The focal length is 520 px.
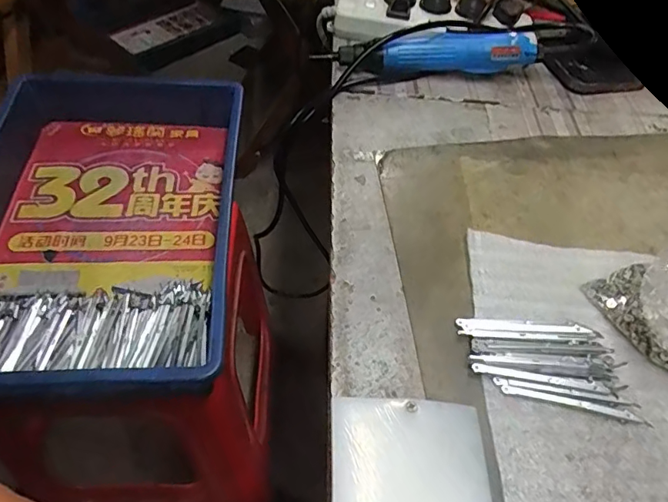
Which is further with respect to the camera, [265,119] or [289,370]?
[265,119]

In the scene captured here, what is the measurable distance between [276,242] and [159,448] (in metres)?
0.448

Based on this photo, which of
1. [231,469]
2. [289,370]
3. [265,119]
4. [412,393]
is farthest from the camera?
[265,119]

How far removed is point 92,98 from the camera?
2.198 ft

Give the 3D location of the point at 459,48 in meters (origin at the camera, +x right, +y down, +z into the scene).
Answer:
(0.125, -0.201, 0.514)

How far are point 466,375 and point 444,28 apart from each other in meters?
0.344

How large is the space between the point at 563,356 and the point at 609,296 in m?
0.070

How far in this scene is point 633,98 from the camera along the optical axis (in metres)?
0.544

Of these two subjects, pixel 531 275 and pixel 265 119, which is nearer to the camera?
pixel 531 275

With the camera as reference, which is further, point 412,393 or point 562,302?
point 562,302

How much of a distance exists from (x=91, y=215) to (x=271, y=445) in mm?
535

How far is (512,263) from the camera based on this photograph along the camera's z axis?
15.92 inches

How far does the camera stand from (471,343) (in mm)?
359

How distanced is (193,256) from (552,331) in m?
0.388

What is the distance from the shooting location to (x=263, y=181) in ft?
3.977

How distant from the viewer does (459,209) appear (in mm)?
440

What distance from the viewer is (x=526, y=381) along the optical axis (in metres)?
0.346

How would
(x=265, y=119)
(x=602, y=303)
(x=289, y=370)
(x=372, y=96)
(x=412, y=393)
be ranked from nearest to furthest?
(x=412, y=393), (x=602, y=303), (x=372, y=96), (x=289, y=370), (x=265, y=119)

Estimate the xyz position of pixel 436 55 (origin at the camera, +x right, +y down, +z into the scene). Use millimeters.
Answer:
(103, -196, 516)

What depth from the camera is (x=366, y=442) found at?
0.310 meters

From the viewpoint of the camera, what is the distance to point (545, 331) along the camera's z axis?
1.197ft

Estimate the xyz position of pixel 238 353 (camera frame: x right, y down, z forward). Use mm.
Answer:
(-185, 200, 1004)

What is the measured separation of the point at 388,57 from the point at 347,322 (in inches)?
11.15
